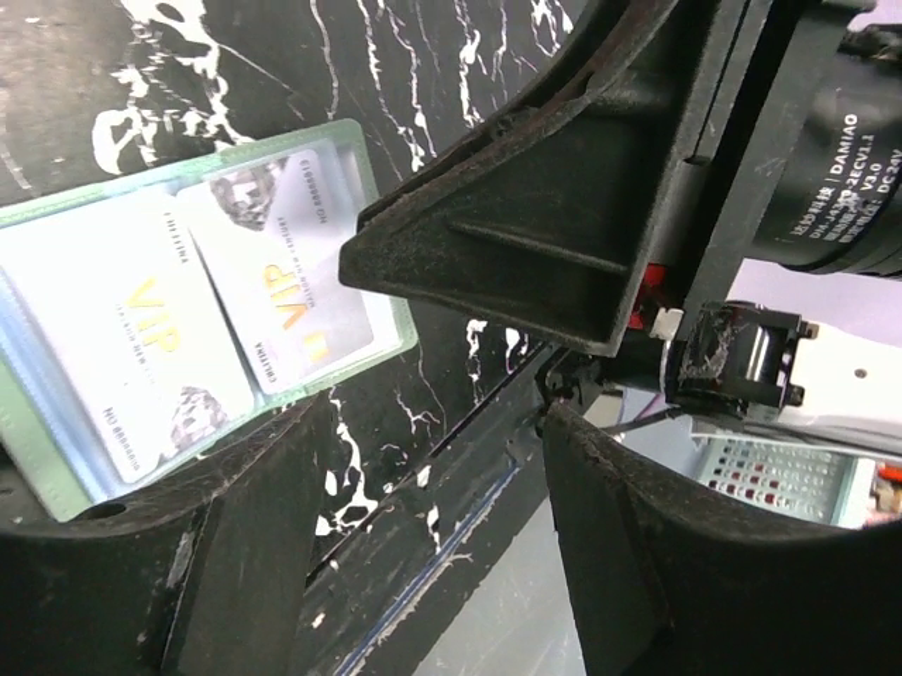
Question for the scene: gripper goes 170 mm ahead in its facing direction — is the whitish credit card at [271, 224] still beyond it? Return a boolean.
false
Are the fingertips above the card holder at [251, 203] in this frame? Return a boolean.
false
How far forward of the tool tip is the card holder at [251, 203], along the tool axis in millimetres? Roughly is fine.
93
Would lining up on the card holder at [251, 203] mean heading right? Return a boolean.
false
